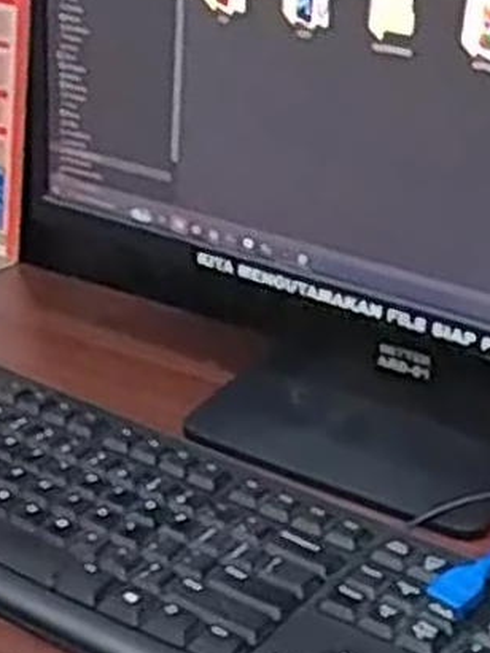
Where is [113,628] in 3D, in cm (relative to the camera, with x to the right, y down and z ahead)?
(-5.7, 13.1, 52.6)

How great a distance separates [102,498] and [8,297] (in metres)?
0.311

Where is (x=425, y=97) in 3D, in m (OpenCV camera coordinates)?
(0.092, -0.116, 0.626)

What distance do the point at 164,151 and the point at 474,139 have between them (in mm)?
197

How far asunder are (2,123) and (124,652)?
20.39 inches

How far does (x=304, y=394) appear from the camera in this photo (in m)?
0.723

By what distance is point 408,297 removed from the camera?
65.6 cm

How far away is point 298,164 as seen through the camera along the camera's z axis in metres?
0.686

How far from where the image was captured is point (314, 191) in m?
0.690

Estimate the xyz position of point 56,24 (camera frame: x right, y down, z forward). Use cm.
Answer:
(-11.6, -18.5, 75.5)

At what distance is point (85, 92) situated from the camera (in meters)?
0.759

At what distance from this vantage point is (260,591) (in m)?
0.544

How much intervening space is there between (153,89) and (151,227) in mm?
85

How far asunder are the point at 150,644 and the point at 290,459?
0.646 ft

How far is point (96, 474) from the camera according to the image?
62.7cm

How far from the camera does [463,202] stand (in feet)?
2.140

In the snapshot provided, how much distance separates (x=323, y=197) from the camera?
0.688 metres
